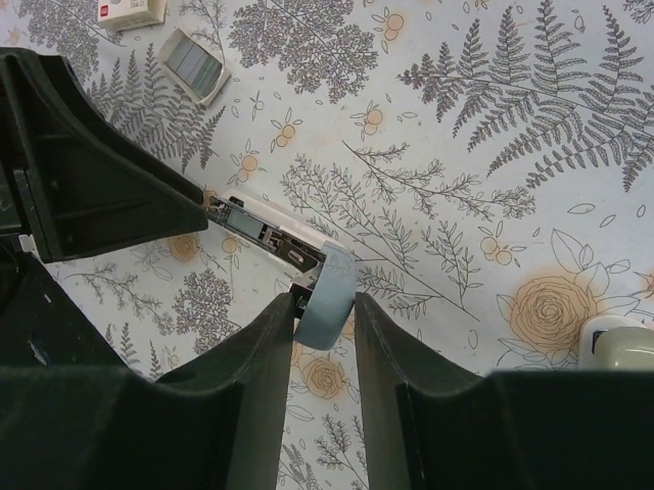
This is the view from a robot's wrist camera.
How far does the tray @ (193, 64) sit from point (10, 291)? Answer in m. Just the number.
0.287

Tell me which of the tray @ (193, 64) and point (10, 291) sits nearer to the lens.
tray @ (193, 64)

Which one is deeper in the image, point (442, 210) or point (290, 141)?
point (290, 141)

Roughly how far is point (290, 141) from point (264, 198) in the actual scene? Answer in m. Just the number.
0.043

Which is at less depth: point (441, 304) or point (175, 62)?
point (441, 304)

What depth would a depth sensor at the camera report for point (264, 198)? Answer in m. Just the number.
0.282

Camera distance of point (285, 48)? Answer in m. Just the number.
0.277

